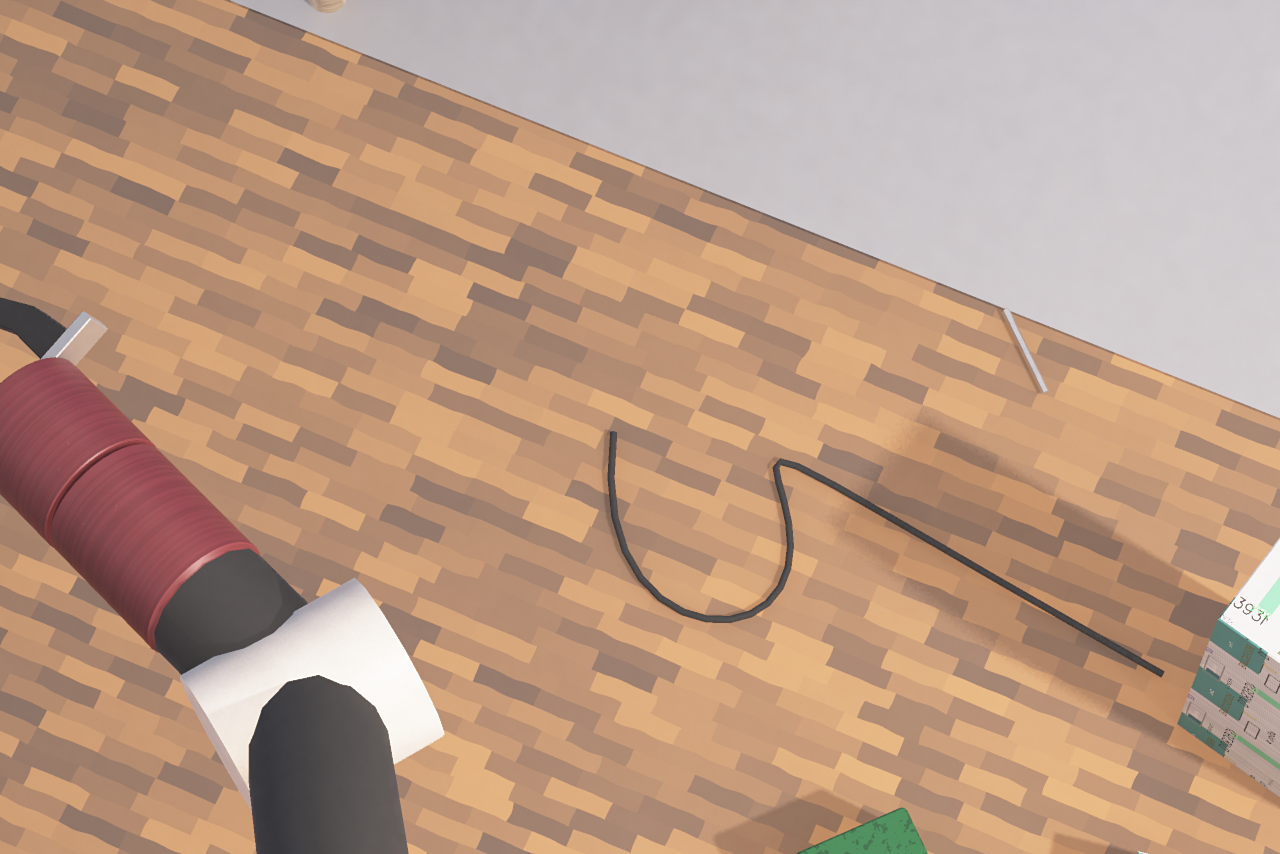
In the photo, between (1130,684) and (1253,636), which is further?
(1130,684)

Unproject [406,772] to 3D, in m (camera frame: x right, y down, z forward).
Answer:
(-0.115, 0.170, 2.123)

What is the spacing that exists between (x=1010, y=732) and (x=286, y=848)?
530 millimetres

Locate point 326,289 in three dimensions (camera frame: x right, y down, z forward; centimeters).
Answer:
(-16.0, -7.0, 221.2)

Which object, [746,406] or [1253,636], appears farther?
[746,406]

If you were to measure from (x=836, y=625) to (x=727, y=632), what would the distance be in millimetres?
54

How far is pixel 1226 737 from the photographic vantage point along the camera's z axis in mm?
2095

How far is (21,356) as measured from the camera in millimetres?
2200

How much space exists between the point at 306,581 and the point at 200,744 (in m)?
0.10

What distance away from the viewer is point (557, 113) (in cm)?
309.6

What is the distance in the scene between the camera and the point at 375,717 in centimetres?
180.3

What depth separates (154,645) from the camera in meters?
1.87

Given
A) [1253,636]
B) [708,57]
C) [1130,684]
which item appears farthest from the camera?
[708,57]

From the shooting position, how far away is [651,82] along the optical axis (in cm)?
310.4

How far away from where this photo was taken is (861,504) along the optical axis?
216.7cm

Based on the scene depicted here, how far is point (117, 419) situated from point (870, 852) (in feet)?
1.42

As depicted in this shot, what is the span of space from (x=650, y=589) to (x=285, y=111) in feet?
1.06

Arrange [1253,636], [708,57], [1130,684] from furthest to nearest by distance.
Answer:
1. [708,57]
2. [1130,684]
3. [1253,636]

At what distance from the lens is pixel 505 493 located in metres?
2.17

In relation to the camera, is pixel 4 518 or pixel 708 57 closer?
pixel 4 518

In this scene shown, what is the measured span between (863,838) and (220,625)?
0.39m

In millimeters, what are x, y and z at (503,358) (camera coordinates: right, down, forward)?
(-69, -35, 2198)

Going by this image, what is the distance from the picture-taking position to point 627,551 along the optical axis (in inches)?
84.97
